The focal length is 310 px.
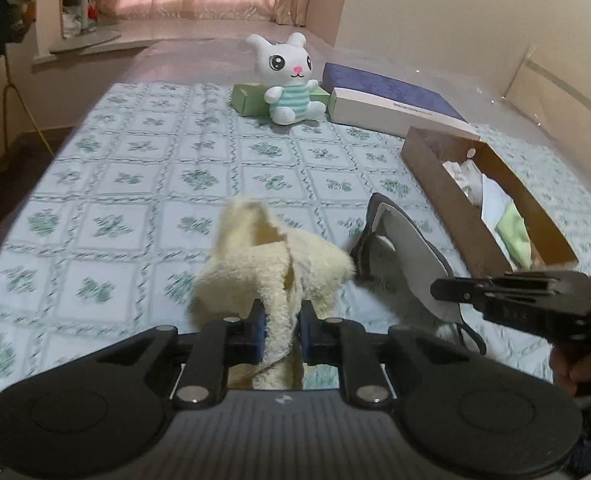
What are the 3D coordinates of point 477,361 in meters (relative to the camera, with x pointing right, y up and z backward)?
(0.049, -0.033, -0.067)

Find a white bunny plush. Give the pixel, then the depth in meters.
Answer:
[289, 80], 0.488 meters

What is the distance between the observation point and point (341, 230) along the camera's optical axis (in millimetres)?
376

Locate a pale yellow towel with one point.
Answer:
(266,267)

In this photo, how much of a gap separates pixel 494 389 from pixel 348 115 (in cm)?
60.4

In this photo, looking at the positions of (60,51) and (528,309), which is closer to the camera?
(528,309)

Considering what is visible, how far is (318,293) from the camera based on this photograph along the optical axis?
0.512ft

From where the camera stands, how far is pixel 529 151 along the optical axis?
0.804 m

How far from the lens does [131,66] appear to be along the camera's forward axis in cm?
65.5

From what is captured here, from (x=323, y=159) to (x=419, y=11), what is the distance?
1284 millimetres

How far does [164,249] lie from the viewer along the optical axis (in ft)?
0.994

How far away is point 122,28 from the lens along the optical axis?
123.7 centimetres

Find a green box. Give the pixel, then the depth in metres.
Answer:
(246, 98), 0.526 metres

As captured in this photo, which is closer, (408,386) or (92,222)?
(408,386)

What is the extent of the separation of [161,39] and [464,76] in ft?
5.066

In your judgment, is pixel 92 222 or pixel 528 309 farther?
pixel 92 222

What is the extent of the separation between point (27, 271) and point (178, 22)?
1.750 m

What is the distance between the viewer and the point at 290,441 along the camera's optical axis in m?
0.048

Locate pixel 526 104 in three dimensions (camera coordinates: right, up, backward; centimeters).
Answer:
(142.6, 80.7, -134.0)

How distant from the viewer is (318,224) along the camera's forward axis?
0.376 meters
